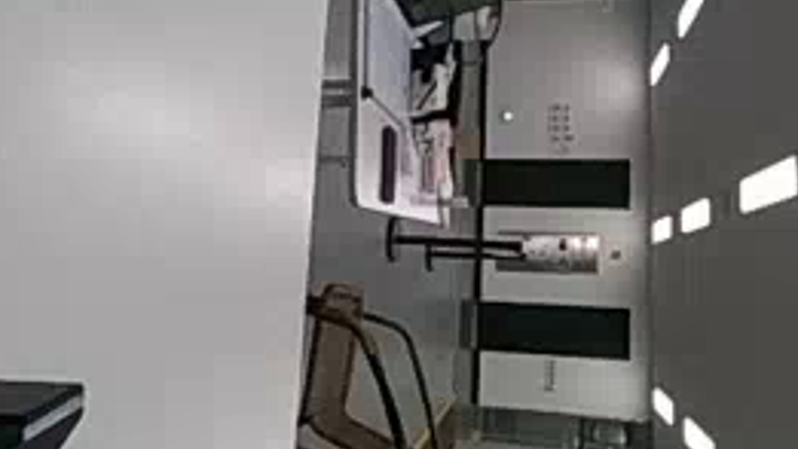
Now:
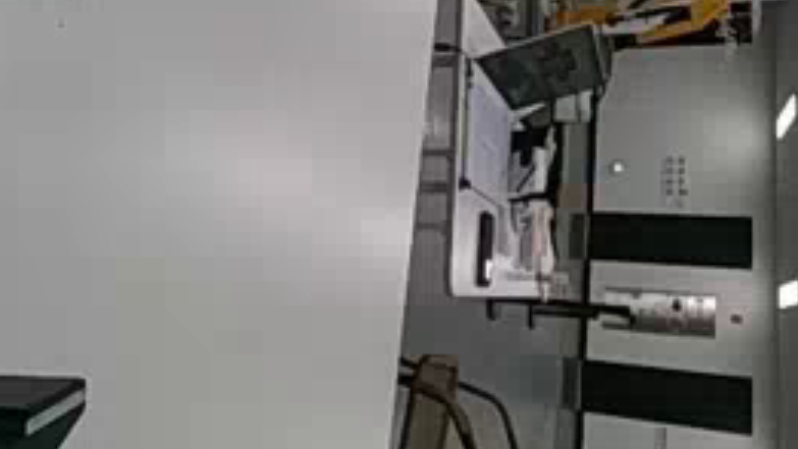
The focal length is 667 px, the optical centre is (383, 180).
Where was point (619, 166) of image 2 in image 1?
[509, 114]
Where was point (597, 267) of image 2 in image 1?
[490, 212]
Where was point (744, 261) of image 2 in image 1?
[622, 201]
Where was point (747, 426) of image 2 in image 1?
[625, 352]
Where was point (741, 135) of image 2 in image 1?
[619, 84]
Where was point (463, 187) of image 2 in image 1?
[365, 97]
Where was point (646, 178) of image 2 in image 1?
[534, 126]
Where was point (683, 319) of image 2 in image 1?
[568, 257]
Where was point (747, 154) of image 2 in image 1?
[625, 101]
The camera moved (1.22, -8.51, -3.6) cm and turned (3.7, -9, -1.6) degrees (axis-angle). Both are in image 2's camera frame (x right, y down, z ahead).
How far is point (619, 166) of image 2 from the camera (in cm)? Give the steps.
Match in image 1: (509, 114)
Lens distortion: small
Without the rotation = (509, 114) rotated by (-3.7, 9, 1.6) degrees = (622, 161)
Parallax in y = 161 - 166 = -5 px, too small to triangulate
Estimated depth ~ 935.7 cm
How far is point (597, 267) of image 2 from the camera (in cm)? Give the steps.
Match in image 1: (490, 212)
Lens distortion: small
Without the rotation = (490, 212) rotated by (-3.7, 9, 1.6) degrees = (601, 262)
Parallax in y = 262 - 267 = -5 px, too small to triangulate
Estimated depth ~ 955.5 cm
